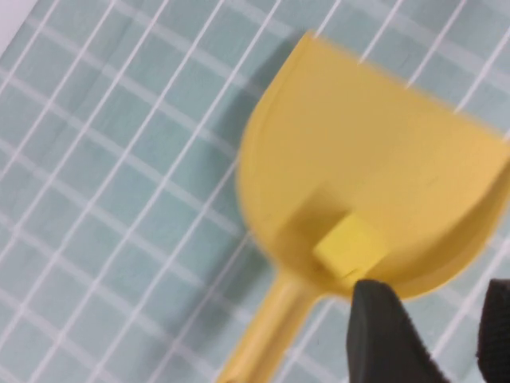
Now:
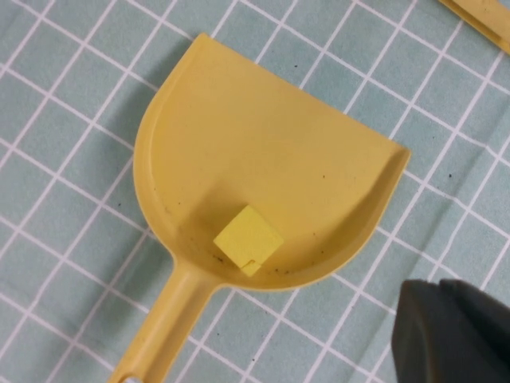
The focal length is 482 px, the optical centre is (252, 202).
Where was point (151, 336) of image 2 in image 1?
[253, 343]
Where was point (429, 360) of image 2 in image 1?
on the gripper
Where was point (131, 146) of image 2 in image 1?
[236, 150]
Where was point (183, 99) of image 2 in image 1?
[286, 104]
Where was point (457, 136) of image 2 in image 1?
out of view
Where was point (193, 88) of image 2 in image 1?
[296, 92]
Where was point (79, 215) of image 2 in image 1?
[184, 218]
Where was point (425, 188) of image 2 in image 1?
out of view
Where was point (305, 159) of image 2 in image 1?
[414, 165]
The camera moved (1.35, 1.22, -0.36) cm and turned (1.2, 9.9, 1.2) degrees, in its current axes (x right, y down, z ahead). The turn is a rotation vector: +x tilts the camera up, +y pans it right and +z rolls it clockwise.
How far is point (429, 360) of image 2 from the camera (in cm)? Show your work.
Match in image 1: it moves with the camera, so can't triangulate
Depth by eye ≈ 8.1 cm
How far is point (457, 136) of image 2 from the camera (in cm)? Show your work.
Match in image 1: out of view, so can't triangulate
Depth by eye ≈ 37.5 cm
